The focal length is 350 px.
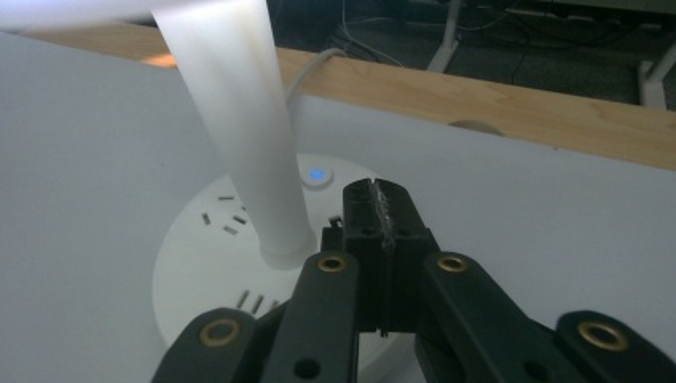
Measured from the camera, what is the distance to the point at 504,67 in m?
1.532

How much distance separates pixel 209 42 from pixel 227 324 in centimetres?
5.5

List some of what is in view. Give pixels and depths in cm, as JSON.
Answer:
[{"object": "blue-lit button", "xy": [318, 173], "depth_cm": 17.4}]

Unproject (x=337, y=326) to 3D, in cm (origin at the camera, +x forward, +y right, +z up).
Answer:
(5.5, 0.0, -2.1)

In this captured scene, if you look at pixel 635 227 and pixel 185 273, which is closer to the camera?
pixel 185 273

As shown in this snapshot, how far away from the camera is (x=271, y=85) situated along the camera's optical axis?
0.086 metres

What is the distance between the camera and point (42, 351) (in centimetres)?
15.4

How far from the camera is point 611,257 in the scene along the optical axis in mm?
171

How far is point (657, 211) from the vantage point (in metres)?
0.188

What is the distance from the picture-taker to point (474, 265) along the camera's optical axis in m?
0.071

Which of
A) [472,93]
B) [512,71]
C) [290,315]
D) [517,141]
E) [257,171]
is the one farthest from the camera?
[512,71]

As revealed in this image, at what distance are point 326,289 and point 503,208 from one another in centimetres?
16.1

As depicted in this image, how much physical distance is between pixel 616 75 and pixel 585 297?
1.752 m

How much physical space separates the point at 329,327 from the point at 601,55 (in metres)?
2.030

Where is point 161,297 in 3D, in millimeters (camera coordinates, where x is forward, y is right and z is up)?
(137, -70, -42)

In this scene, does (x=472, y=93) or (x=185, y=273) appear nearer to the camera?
(x=185, y=273)

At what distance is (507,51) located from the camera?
1614 mm

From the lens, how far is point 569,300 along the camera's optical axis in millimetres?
158
